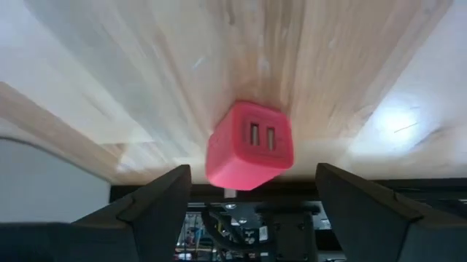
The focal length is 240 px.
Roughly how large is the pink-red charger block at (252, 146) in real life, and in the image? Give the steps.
Physical size: about 4.8 cm
Edges: (208, 142), (293, 151)
Size in pixels = sqrt((293 - 208)^2 + (151 - 142)^2) = 85 px
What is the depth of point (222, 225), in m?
0.27
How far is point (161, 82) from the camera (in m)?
0.10
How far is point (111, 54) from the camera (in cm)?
9.0
